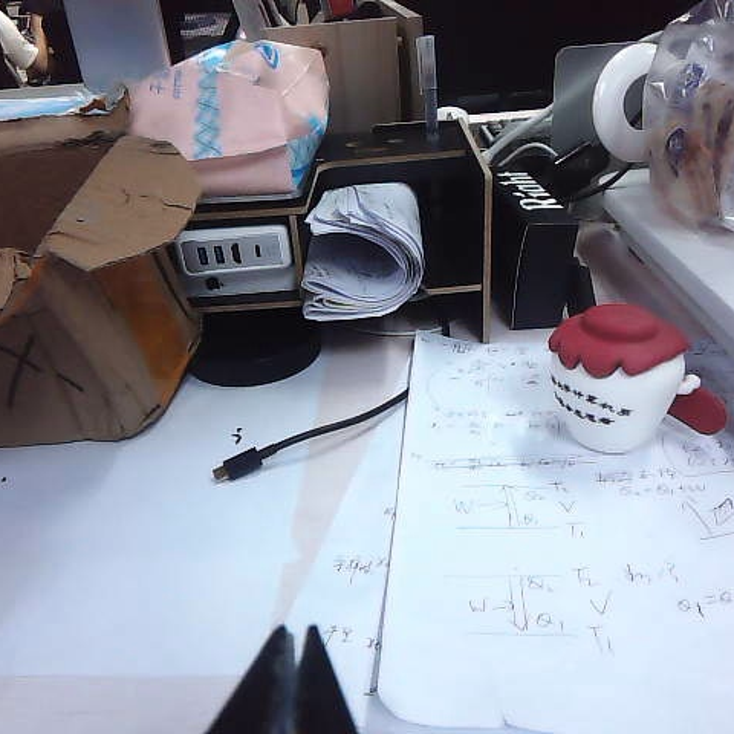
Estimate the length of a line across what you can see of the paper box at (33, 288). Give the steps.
Actual size ≈ 19.5 cm
Opposite edges: (31, 119), (35, 442)
Size in pixels = √((35 − 31)² + (442 − 119)²) = 323 px
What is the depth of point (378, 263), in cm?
47.1
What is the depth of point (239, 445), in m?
0.41
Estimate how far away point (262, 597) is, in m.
0.30
